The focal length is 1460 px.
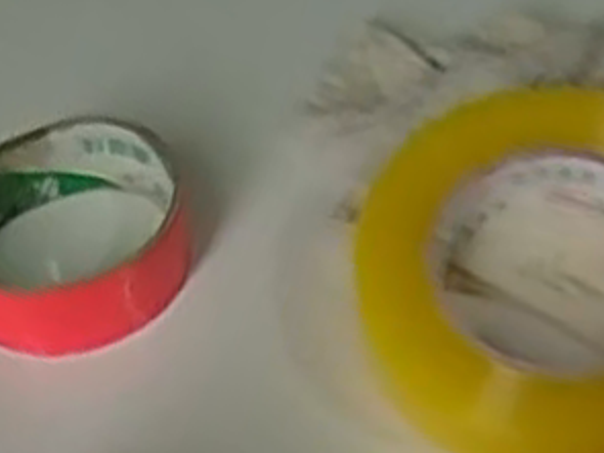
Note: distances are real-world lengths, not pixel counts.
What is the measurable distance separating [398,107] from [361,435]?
0.126 meters

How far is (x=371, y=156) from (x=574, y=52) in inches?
3.44

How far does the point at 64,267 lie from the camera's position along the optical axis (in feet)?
1.766

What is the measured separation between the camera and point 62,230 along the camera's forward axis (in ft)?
1.747

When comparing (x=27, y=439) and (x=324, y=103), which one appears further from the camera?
(x=324, y=103)

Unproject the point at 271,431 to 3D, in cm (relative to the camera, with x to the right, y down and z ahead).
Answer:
(-1.0, 6.6, 47.3)

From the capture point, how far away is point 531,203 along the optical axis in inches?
19.33

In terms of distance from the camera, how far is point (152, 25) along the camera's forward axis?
38.67 inches

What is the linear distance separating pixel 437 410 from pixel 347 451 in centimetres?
3.6

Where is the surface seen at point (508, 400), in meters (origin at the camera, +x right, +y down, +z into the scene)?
(0.061, 0.052, 0.442)

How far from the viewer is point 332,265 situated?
0.511m

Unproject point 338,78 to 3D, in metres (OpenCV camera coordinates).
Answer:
(0.014, -0.057, 0.562)

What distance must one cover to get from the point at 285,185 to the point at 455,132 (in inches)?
3.44

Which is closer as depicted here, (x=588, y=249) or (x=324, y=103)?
(x=588, y=249)

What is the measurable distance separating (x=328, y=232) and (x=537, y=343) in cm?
8.2

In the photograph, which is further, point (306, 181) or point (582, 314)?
point (306, 181)

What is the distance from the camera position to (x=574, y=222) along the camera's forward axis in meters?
0.489

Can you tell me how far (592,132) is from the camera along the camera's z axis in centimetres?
47.7

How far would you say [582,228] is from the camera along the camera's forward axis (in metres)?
0.489

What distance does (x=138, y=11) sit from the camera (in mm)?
962

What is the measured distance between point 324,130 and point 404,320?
0.113 m
